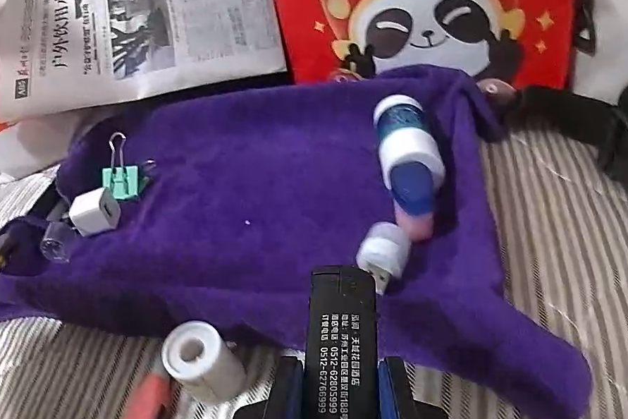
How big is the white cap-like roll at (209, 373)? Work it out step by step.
Real span ≈ 4.1 cm
Endpoints: (173, 329), (230, 400)
Apparent span = √((230 - 173)² + (400 - 329)²) = 91 px
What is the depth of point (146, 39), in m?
0.32
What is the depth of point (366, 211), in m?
0.26
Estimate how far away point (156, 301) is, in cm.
19.3
